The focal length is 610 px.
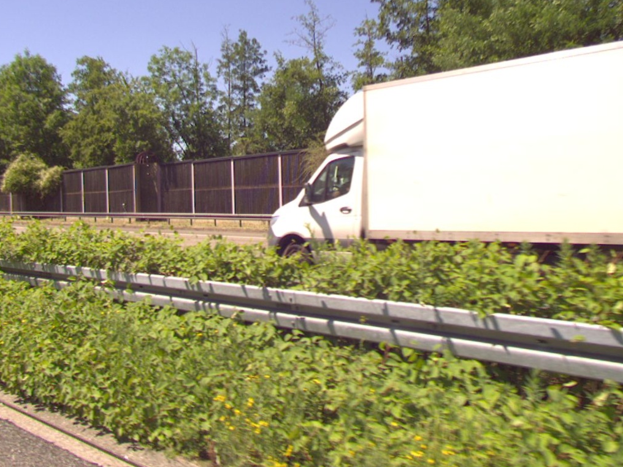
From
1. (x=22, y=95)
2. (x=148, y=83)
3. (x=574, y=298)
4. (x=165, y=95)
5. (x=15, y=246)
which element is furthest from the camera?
(x=22, y=95)

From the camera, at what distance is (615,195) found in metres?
7.36

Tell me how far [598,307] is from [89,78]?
50.7 m

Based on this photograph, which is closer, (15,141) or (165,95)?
(165,95)

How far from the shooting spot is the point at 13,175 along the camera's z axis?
48091 millimetres

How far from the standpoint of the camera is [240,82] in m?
45.0

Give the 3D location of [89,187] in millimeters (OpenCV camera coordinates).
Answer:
(-16055, -3208, 43362)

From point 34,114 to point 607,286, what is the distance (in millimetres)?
53191

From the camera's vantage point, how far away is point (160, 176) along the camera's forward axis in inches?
1561

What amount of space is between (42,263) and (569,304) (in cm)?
610

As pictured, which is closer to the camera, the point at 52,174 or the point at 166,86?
the point at 166,86

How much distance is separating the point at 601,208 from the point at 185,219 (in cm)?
2824

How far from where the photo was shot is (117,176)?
40.4 meters

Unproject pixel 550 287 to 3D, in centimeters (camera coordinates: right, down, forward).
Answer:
(148, 32, 391)

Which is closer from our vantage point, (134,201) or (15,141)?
(134,201)

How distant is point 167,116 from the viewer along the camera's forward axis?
131ft

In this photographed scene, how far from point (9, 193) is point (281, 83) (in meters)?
27.3

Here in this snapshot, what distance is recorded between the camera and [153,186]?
131 feet

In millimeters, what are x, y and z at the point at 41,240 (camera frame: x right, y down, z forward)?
(-3441, 84, 7637)

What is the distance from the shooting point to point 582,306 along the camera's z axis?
372cm

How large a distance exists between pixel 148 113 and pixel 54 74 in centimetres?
2860

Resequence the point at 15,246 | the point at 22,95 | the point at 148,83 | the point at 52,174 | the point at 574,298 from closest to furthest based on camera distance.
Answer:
the point at 574,298 → the point at 15,246 → the point at 148,83 → the point at 52,174 → the point at 22,95

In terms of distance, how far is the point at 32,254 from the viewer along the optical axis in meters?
7.64
